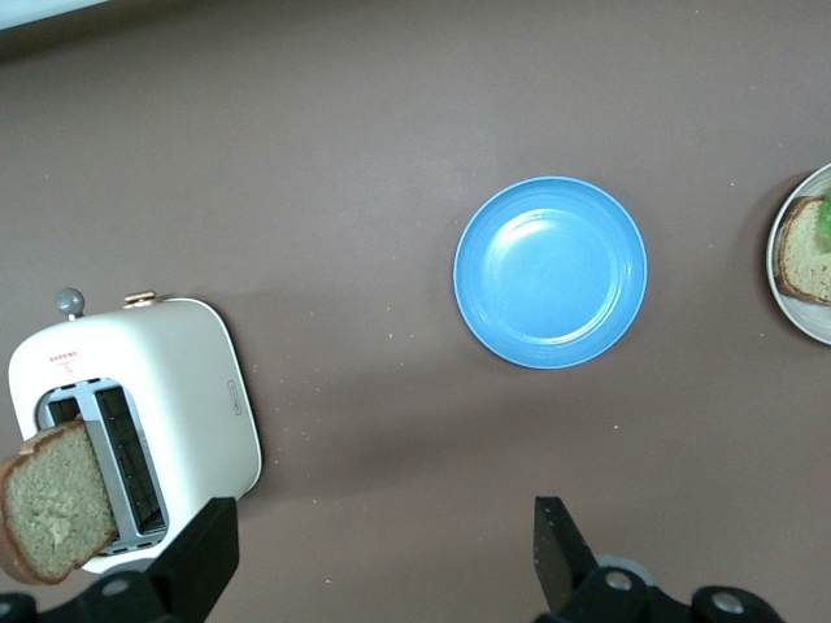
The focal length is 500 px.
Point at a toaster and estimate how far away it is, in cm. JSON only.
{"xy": [148, 369], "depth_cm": 40.9}
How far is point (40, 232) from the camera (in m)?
0.560
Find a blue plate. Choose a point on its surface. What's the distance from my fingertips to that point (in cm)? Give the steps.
Where the fingertips would meet: pixel (388, 507), depth ≈ 16.4 cm
Blue plate: pixel (549, 273), depth ≈ 53.2 cm
Ahead = object depth - fingertip depth = 53.2 - 16.4 = 36.8 cm
Right of the fingertips ≈ 14.8 cm
Down from the fingertips ≈ -10.9 cm
Distance = sqrt(ahead^2 + right^2 + down^2) = sqrt(36.8^2 + 14.8^2 + (-10.9)^2) = 41.1 cm
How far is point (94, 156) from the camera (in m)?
0.549
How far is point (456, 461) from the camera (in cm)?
56.8
